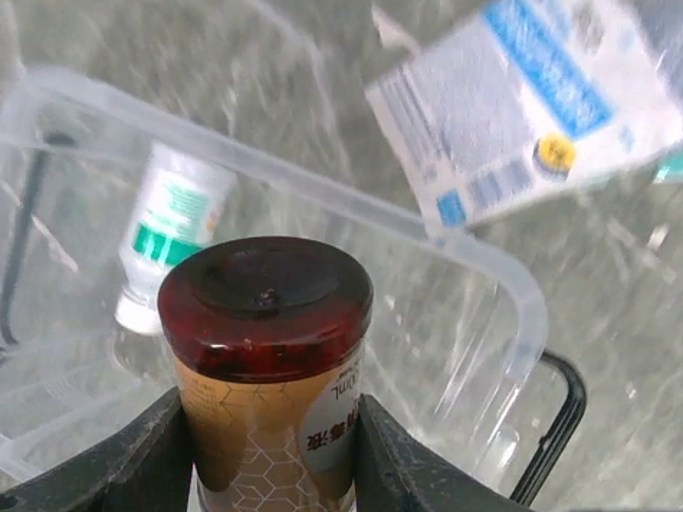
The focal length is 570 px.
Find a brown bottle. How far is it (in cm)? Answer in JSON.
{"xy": [265, 317], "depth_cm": 10.4}
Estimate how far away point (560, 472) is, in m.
0.290
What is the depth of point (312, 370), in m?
0.103
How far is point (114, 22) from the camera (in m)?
0.322
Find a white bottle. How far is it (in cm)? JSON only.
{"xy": [184, 192], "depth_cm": 28.0}
